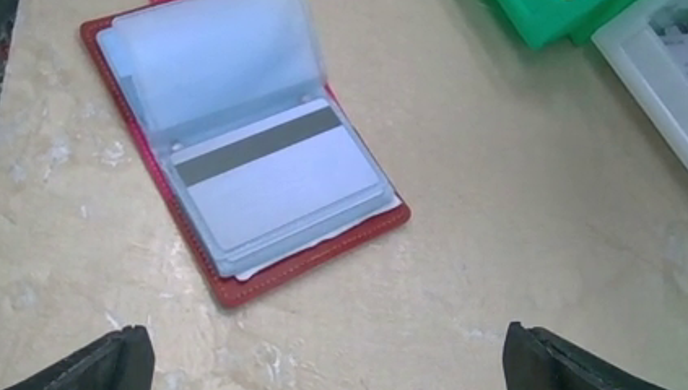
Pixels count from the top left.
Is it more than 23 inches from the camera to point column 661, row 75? no
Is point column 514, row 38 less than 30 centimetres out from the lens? no
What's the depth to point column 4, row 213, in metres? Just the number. 0.303
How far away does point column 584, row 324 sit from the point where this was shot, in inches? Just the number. 14.2
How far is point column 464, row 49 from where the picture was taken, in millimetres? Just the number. 414
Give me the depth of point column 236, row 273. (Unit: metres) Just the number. 0.310
